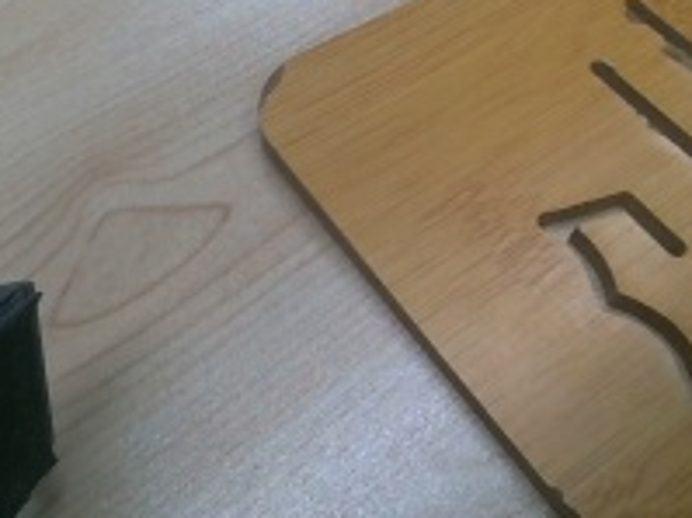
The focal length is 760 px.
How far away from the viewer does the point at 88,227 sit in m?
0.117

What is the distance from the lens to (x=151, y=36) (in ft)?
0.446

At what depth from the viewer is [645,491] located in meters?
0.095

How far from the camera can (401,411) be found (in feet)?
0.337

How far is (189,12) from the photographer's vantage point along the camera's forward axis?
13.9 centimetres

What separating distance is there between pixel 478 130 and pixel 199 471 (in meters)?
0.067

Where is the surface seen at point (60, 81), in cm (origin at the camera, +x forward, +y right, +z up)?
(13.1, -5.0, 3.1)

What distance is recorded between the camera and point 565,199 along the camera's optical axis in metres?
0.115

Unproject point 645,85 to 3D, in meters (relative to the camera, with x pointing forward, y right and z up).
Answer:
(0.126, 0.049, 0.029)

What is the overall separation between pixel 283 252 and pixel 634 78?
65mm

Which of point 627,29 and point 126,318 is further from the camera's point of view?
point 627,29

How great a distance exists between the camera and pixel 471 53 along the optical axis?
0.129 meters

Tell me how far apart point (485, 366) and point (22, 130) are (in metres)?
0.085

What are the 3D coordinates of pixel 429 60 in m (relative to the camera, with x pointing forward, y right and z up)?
(0.128, 0.014, 0.033)

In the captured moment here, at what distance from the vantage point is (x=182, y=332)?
4.26 inches

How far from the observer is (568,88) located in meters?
0.125

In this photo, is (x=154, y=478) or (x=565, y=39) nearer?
(x=154, y=478)

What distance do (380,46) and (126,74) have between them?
4.5 cm

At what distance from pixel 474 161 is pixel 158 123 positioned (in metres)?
0.053

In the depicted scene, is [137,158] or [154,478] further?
[137,158]

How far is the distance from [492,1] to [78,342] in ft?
0.297
